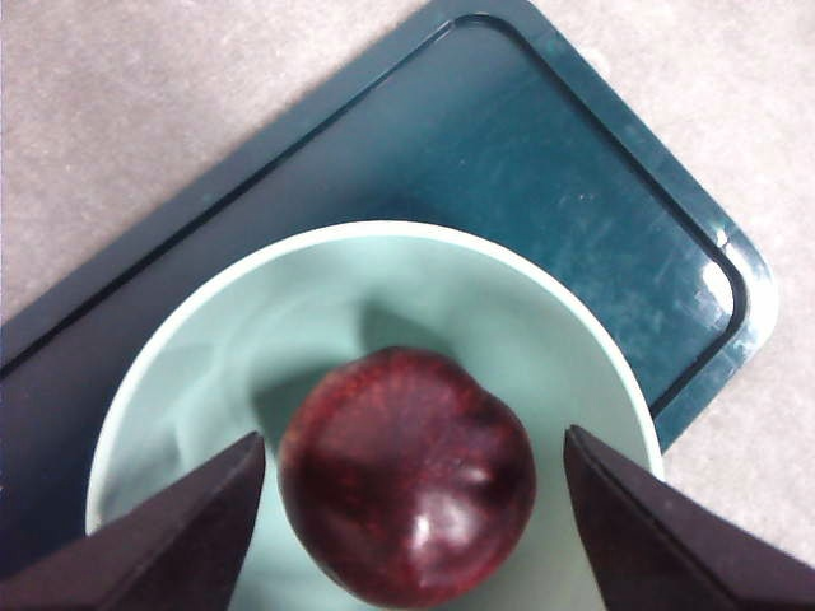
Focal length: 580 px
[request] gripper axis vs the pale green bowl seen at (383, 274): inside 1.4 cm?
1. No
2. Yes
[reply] 1
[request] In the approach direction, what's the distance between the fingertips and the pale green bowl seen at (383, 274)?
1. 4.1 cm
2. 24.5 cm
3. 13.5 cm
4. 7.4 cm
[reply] 1
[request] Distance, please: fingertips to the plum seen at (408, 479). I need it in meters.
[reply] 0.008 m
